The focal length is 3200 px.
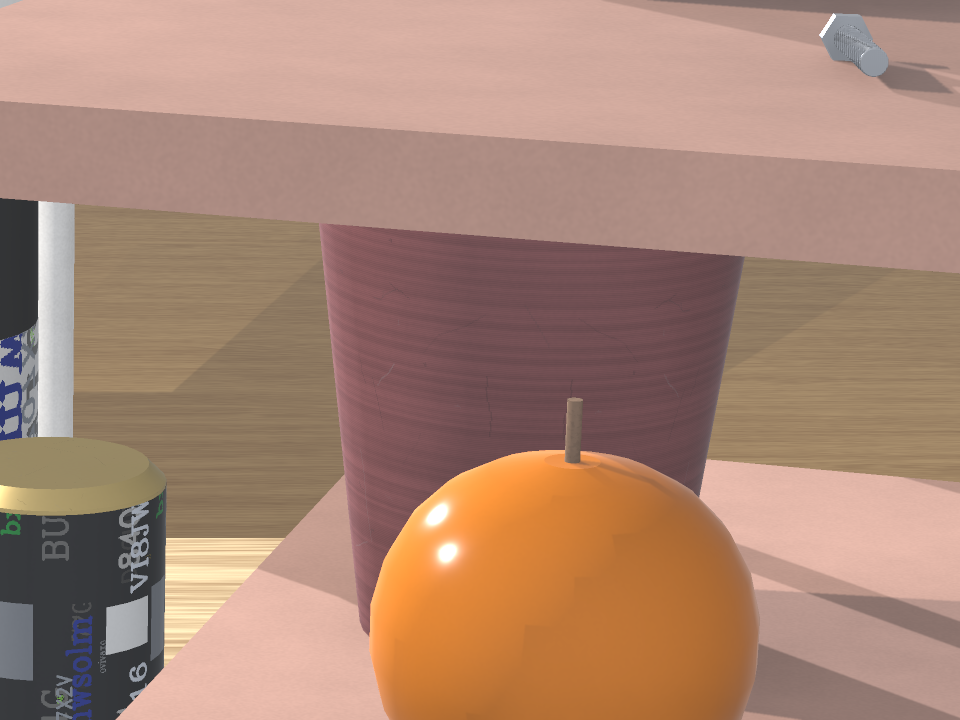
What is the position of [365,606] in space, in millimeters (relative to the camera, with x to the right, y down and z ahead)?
(-21, 46, 599)

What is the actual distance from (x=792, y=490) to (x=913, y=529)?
36mm

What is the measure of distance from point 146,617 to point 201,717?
0.187m

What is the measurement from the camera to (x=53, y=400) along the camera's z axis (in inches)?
37.95

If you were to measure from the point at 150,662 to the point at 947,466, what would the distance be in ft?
9.904

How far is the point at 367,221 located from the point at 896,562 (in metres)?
0.302

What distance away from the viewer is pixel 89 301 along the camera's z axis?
4357 millimetres

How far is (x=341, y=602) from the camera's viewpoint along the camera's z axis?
62.0 centimetres

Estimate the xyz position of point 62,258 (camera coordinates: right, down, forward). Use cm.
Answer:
(-12.5, -3.0, 95.4)

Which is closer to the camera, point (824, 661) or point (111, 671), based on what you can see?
point (824, 661)

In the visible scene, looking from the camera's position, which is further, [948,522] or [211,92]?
[948,522]

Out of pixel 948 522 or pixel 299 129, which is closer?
pixel 299 129

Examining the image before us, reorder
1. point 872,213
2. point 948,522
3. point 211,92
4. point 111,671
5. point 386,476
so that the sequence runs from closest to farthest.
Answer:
1. point 872,213
2. point 211,92
3. point 386,476
4. point 948,522
5. point 111,671

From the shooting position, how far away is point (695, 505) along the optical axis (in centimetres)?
50.7

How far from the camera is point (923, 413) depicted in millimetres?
3934

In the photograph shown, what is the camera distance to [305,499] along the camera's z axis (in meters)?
3.469

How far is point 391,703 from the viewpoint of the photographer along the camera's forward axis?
1.659ft

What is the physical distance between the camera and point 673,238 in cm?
37.3

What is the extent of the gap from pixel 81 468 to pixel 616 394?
0.689 ft

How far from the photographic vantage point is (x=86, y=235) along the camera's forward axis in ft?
15.688

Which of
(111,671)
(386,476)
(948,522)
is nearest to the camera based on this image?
(386,476)

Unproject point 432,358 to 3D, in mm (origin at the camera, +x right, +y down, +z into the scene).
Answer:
(-8, 0, 565)

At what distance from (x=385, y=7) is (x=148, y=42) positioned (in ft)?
0.181
